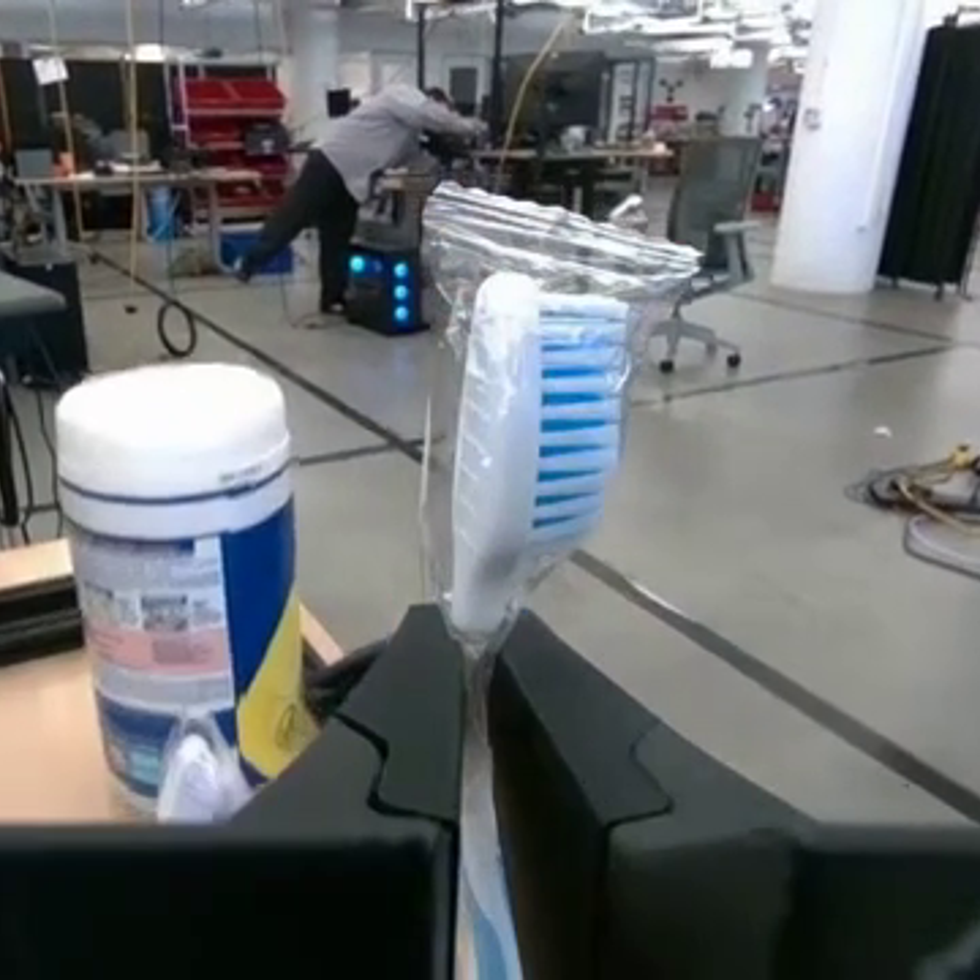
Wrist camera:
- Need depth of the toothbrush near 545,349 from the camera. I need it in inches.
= 3
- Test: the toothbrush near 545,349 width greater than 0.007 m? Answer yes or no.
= yes
